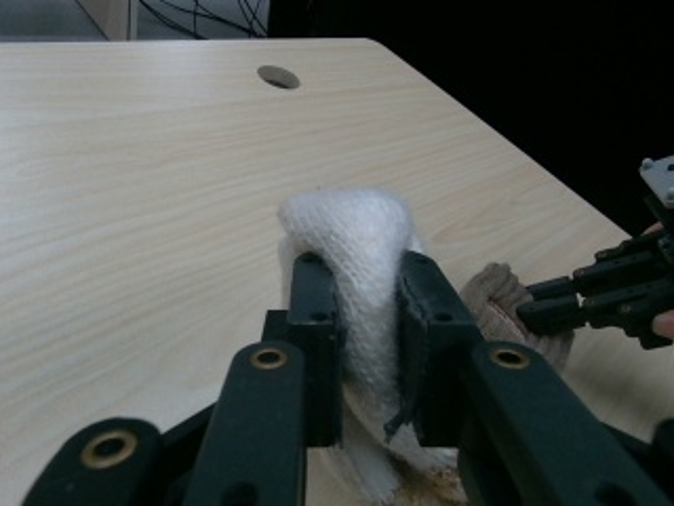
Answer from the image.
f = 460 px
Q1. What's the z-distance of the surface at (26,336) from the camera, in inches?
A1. about 8.7 in

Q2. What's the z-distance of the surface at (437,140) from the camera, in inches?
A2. about 21.0 in

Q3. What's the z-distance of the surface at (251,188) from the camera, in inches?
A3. about 14.0 in

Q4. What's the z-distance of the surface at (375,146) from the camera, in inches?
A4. about 18.5 in

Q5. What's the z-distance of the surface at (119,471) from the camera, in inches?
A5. about 2.1 in

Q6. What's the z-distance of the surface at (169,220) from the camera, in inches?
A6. about 12.0 in

